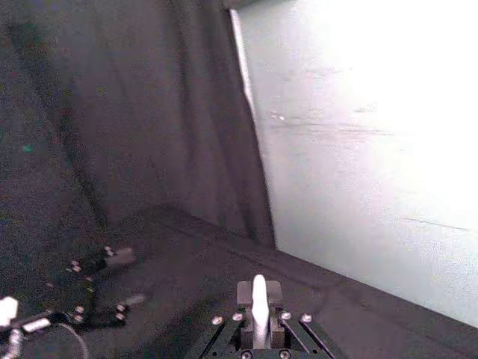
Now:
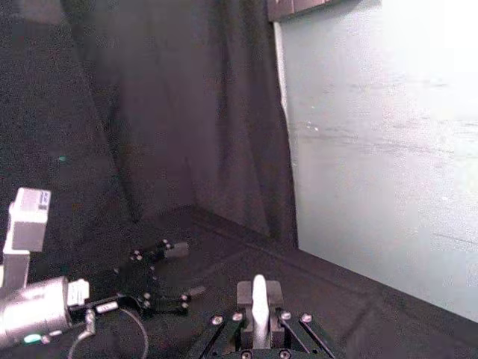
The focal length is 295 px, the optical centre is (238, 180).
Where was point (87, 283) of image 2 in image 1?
[15, 300]
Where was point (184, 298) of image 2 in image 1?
[121, 308]
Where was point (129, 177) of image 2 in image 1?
[90, 180]
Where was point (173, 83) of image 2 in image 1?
[129, 79]
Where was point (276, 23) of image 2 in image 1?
[233, 10]
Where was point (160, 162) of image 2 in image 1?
[123, 162]
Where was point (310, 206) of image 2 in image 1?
[282, 197]
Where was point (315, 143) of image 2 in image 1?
[282, 133]
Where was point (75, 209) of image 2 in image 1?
[33, 217]
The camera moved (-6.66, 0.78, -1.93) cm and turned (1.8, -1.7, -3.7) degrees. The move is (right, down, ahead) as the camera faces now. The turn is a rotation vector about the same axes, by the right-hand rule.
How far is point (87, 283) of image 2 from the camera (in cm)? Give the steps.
Match in image 1: (15, 300)
Lens distortion: small
With the camera's turn undone = (15, 300) rotated by (-1.8, 1.7, 3.7) degrees = (18, 294)
Disparity in x = 18 − 87 = -69 px
Pixels from centre = 18 − 238 = -220 px
Depth = (focal length × move right − pixels from centre × move ahead) / disparity = (295 × (-6.66) − (-220) × (-1.93)) / (-69) = (-1964.7 − 424.6) / (-69) = -2389.3 / (-69) = 34.6 cm
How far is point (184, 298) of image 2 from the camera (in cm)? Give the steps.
Match in image 1: (121, 308)
Lens distortion: small
With the camera's turn undone = (121, 308) rotated by (-1.8, 1.7, 3.7) degrees = (121, 310)
Disparity in x = 121 − 184 = -63 px
Pixels from centre = 121 − 238 = -117 px
Depth = (focal length × move right − pixels from centre × move ahead) / disparity = (295 × (-6.66) − (-117) × (-1.93)) / (-63) = (-1964.7 − 225.81) / (-63) = -2190.51 / (-63) = 34.8 cm
